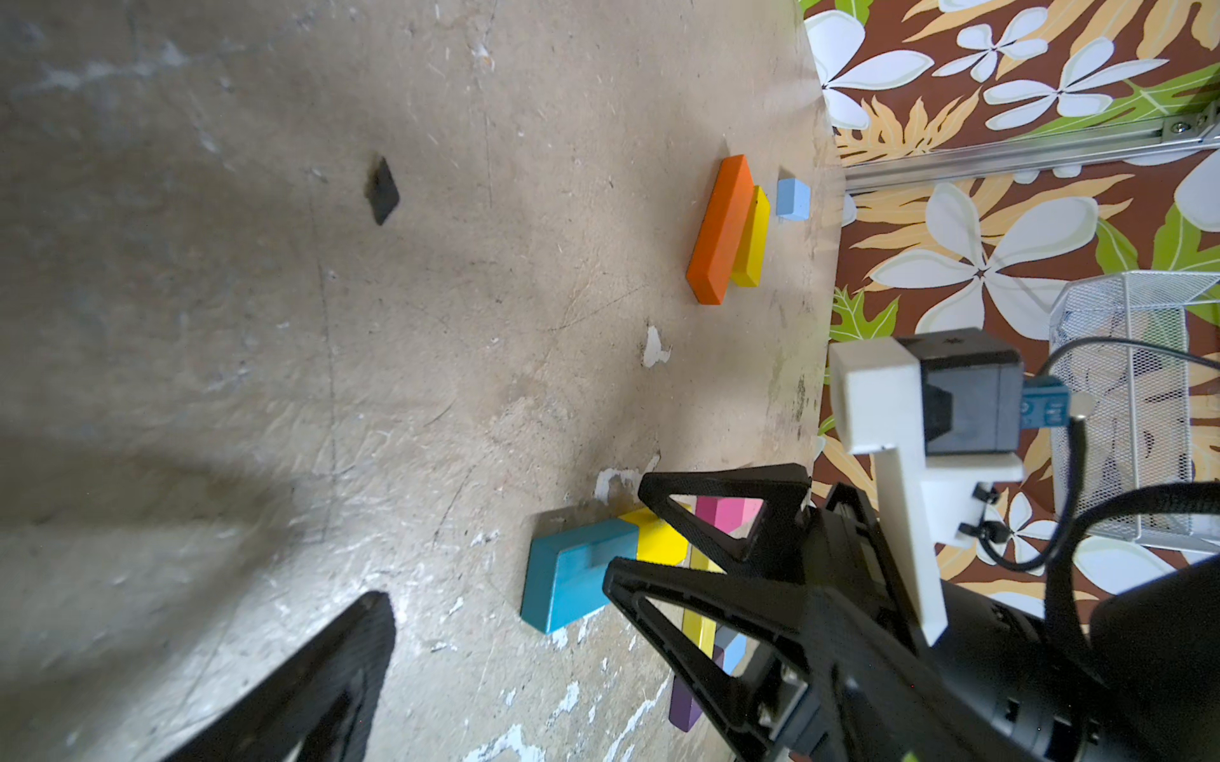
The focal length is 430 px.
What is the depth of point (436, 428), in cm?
12.9
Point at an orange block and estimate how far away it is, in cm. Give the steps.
Pixel: (709, 271)
Edge pixels: (700, 302), (744, 156)
Span in the image = √((744 − 700)² + (302 − 156)²) = 152 px
True span ≈ 9.4 cm
Depth = focal length × true span ÷ span in the image = 430 × 9.4 ÷ 152 = 26.6 cm
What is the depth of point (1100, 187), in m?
0.569
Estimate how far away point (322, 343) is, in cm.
10.2
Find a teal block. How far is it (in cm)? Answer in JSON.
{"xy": [569, 557], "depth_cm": 16.5}
